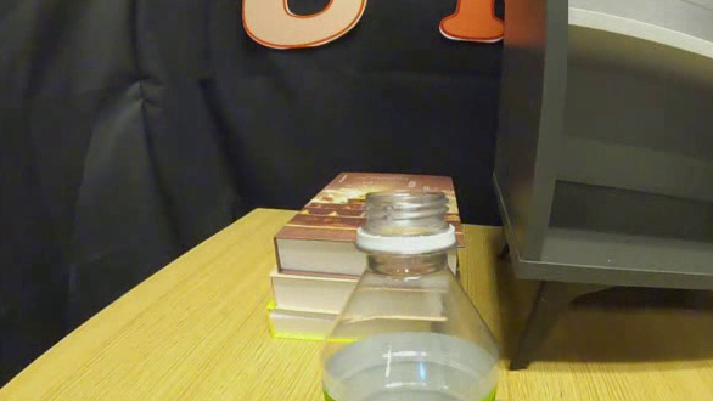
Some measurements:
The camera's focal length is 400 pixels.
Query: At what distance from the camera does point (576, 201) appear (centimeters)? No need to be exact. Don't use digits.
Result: forty-one centimetres
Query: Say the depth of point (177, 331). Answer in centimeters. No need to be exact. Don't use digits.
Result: thirty-nine centimetres
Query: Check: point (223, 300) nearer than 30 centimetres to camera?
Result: nope
